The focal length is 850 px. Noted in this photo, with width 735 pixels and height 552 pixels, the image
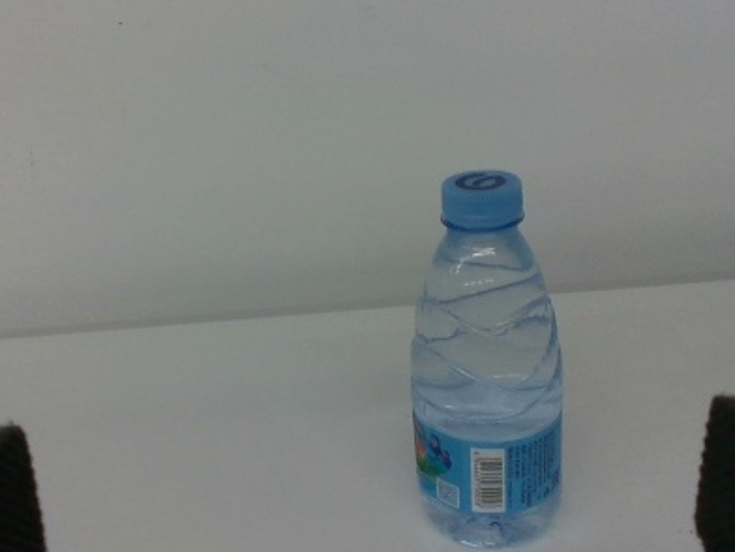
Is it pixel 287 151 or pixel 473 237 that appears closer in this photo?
pixel 473 237

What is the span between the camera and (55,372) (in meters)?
0.547

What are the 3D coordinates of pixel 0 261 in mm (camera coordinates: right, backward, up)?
(-280, -637, 11)

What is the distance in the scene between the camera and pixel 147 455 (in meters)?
0.460

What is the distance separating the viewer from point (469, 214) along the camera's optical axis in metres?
0.315

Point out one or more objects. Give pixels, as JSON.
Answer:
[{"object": "water bottle", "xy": [488, 365]}]

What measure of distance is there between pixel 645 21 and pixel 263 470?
0.390 m

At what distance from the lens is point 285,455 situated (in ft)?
1.483

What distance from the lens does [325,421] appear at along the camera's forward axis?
1.565ft

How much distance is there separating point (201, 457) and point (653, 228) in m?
0.383

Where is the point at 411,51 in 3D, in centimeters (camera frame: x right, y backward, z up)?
(3.0, -58.3, 15.4)

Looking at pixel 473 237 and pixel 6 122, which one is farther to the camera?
pixel 6 122

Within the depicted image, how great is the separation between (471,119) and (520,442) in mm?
318

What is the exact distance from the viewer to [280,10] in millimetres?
567

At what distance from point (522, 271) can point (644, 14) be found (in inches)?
12.98

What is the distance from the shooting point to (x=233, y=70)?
0.584 meters

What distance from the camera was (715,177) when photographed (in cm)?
63.2

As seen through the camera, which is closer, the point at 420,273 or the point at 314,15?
the point at 314,15
